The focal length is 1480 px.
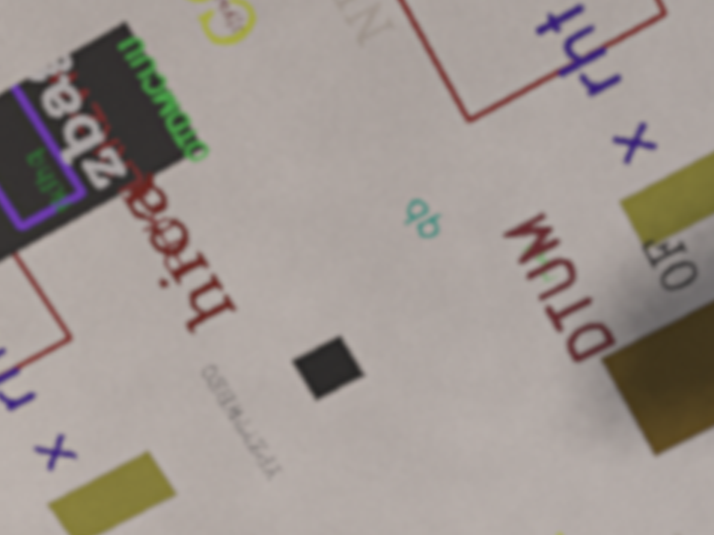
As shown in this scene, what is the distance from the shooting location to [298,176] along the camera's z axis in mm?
216

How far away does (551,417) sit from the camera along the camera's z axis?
22.4 centimetres

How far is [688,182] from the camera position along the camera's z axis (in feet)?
0.695

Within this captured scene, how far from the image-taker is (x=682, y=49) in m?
0.207

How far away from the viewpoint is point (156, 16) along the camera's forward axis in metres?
0.211
